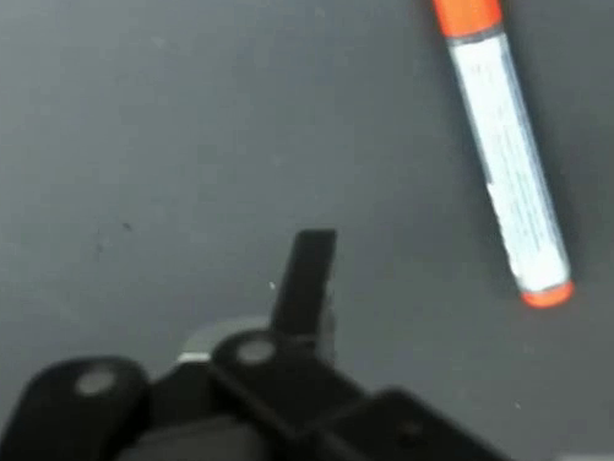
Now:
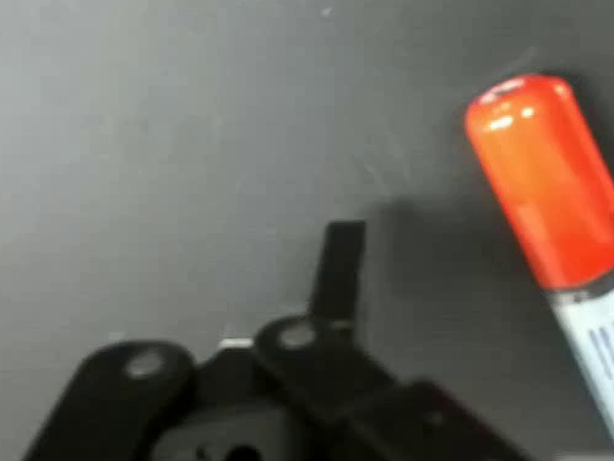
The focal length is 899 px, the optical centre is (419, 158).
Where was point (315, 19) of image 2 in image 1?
out of view
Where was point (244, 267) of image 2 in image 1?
[254, 5]
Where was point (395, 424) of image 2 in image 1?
on the gripper
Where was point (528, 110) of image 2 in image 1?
out of view
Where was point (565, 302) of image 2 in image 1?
[459, 46]
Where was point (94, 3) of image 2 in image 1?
out of view
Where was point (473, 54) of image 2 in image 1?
out of view
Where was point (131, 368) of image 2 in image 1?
on the gripper
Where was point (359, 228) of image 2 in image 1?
on the gripper
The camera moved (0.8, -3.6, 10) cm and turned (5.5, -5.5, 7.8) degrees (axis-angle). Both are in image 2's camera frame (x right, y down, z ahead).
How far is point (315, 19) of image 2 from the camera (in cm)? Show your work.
In image 1: out of view, so can't triangulate
Depth by eye ~ 16.6 cm
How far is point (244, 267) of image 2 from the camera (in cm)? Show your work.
In image 1: (254, 5)
Lens distortion: small
With the camera's turn undone = (254, 5) rotated by (-5.5, 5.5, -7.8) degrees = (330, 111)
Disparity in y = 111 - 267 = -156 px
Pixels from centre = 111 - 158 = -47 px
Depth = (focal length * move down - pixels from centre * move ahead) / disparity = (899 * (-3.6) - (-47) * 10) / (-156) = (-3236.4 - (-470)) / (-156) = -2766.4 / (-156) = 17.7 cm
